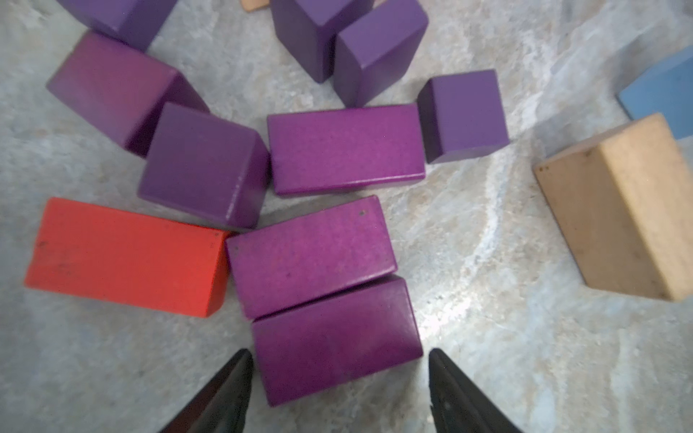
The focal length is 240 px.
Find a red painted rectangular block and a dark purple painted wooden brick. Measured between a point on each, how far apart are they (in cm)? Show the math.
Red painted rectangular block: pixel (123, 258), depth ≈ 8.3 cm
Dark purple painted wooden brick: pixel (336, 341), depth ≈ 8.9 cm
Offset in the image plane ≈ 7.9 cm
Depth offset = 8.9 - 8.3 = 0.6 cm
Total distance = √(offset in the image plane² + depth offset²) = √(7.9² + 0.6²) = 7.9 cm
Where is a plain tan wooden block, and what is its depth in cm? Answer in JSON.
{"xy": [622, 209], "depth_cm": 8.8}
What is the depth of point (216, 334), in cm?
9.8
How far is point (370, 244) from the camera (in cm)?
9.2
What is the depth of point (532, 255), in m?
0.112
